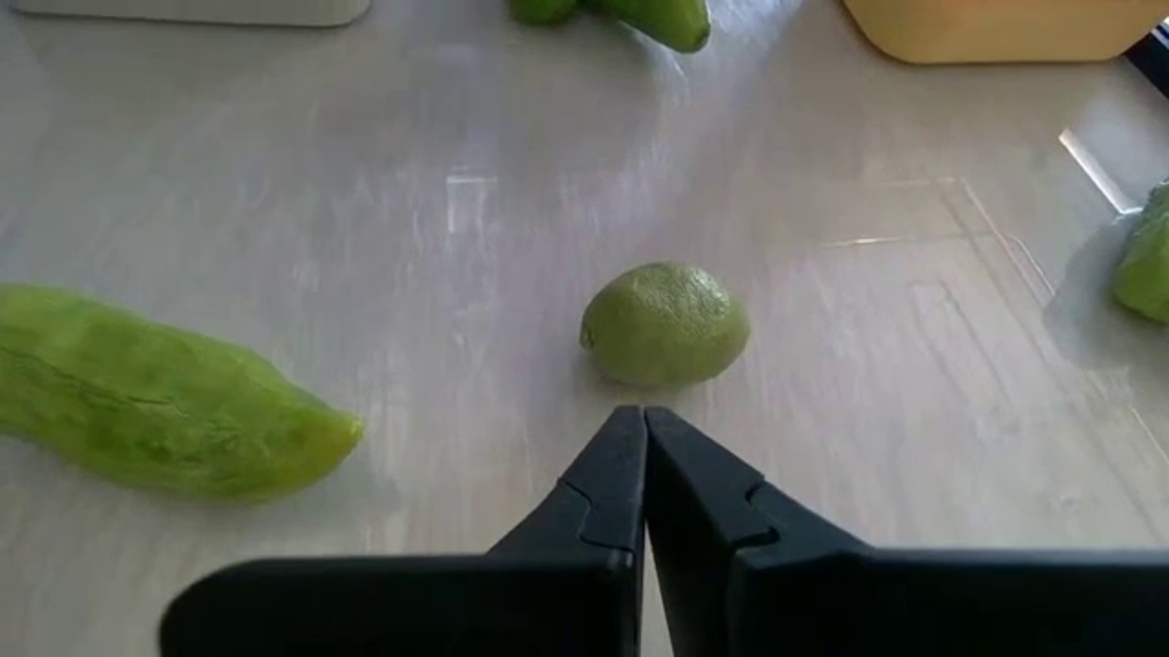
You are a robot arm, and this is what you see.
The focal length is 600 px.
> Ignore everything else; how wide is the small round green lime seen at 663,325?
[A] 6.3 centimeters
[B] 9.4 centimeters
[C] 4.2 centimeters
C
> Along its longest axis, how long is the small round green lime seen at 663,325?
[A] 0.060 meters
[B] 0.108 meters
A
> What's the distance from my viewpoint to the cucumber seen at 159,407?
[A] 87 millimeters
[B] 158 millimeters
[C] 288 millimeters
B
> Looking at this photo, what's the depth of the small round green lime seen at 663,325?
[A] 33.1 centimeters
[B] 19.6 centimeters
B
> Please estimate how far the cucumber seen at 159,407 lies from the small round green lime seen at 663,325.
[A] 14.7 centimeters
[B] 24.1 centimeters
A
